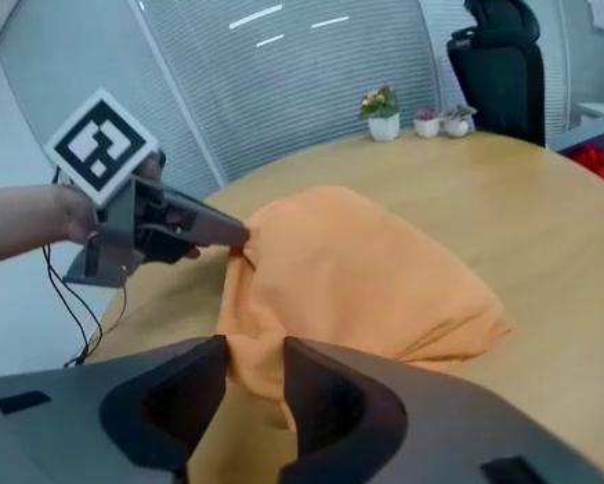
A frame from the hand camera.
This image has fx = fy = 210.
Relative to the camera, the surface at [322, 118] sits at a depth of 32.2 inches.
The estimated depth of the surface at [133, 64] from the camera is 21.2 inches.
Comparing the surface at [148, 123] with the surface at [364, 108], the object at greater depth is the surface at [148, 123].
The distance from the camera to the surface at [115, 310] is 10.3 inches.
